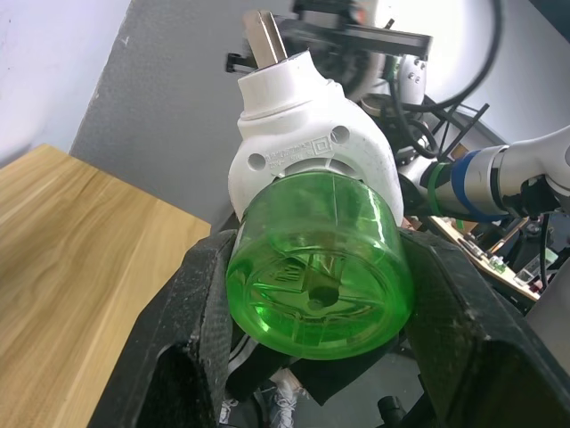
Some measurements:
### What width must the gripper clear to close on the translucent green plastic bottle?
41 mm

